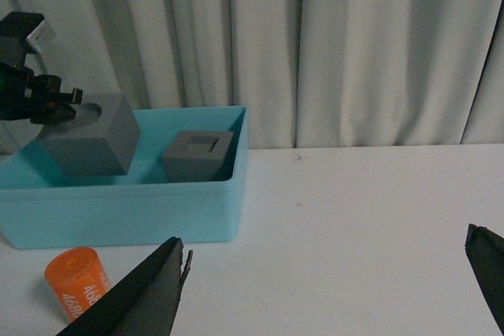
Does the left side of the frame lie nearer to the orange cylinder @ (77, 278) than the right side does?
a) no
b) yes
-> b)
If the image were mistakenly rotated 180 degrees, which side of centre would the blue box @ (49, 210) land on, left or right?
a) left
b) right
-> b)
